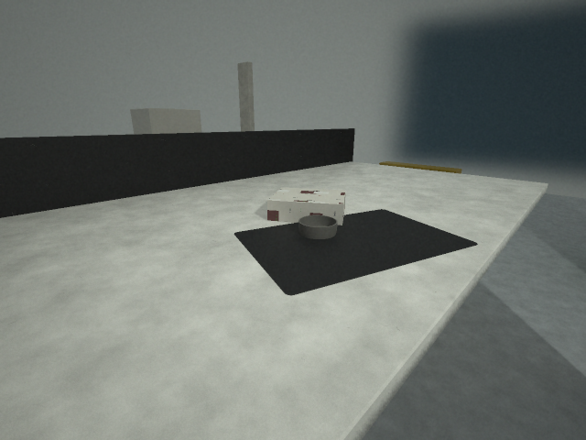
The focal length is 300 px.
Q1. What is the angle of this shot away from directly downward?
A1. roughly 72 deg

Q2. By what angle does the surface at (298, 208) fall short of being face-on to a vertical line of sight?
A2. roughly 90 deg

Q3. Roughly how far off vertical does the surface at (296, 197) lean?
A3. roughly 89 deg

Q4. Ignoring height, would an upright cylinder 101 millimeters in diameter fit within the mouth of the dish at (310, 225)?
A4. no

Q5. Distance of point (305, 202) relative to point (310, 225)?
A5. roughly 48 millimeters

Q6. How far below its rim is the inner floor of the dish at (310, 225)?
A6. roughly 18 millimeters

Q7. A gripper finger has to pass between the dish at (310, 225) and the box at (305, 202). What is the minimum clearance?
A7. roughly 12 millimeters

